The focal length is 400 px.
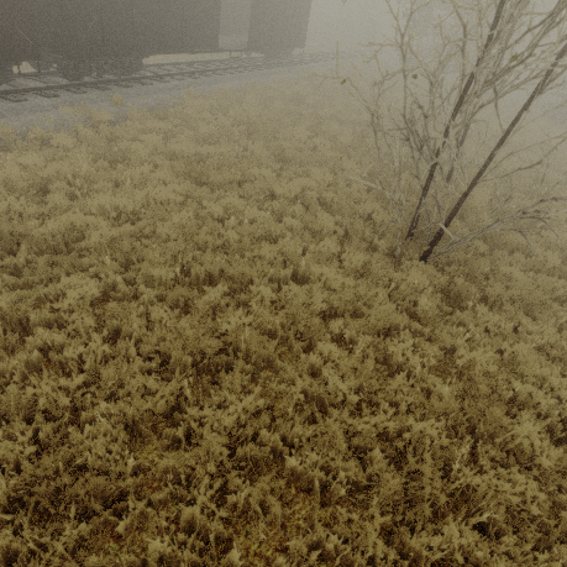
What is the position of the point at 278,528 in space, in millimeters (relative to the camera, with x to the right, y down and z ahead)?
(-36, 2405, 4155)

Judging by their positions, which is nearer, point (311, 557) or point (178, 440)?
point (311, 557)

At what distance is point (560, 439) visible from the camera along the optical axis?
5.60m

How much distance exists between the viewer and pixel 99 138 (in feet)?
35.3

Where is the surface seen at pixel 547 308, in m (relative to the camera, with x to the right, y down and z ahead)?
(5.40, 0.48, 7.89)

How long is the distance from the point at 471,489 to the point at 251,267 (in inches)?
185

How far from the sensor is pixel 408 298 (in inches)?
286

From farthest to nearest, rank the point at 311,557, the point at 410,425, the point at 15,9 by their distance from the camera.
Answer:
the point at 15,9, the point at 410,425, the point at 311,557

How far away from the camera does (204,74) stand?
1817cm

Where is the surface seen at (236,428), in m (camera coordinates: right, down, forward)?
(-0.50, 1.55, 4.48)

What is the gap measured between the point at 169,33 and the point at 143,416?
49.4 feet

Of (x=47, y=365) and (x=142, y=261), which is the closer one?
(x=47, y=365)

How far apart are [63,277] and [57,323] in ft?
2.66

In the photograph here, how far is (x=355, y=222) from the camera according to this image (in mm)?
8852

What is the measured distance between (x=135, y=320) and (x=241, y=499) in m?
2.83

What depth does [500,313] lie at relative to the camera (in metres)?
7.31

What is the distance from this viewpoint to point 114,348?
5.30 meters

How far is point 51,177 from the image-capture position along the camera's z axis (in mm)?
8426

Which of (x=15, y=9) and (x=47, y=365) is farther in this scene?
(x=15, y=9)

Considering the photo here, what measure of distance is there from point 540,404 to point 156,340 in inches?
212

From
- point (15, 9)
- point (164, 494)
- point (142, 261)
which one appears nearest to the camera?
point (164, 494)

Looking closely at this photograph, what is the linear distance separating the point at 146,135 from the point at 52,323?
7.52 meters

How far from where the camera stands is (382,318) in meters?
6.21
